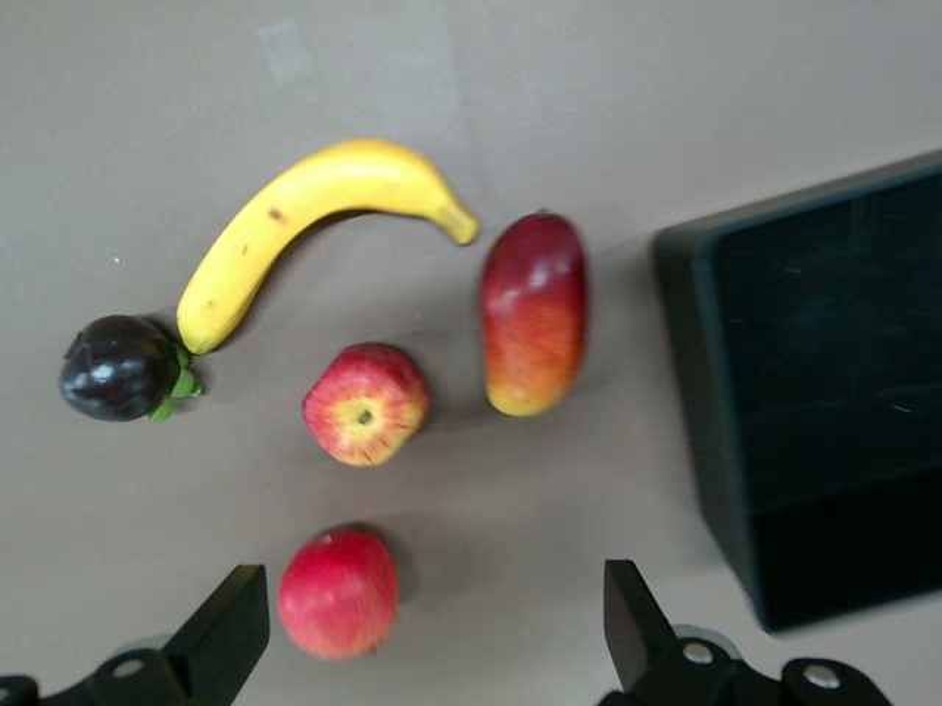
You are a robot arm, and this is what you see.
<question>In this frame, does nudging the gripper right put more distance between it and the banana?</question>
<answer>yes</answer>
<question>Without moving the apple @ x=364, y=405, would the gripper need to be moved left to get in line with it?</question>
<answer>yes</answer>
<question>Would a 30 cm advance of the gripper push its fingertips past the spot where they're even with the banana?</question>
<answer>yes</answer>
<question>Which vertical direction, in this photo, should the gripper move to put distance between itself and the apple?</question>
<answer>down</answer>
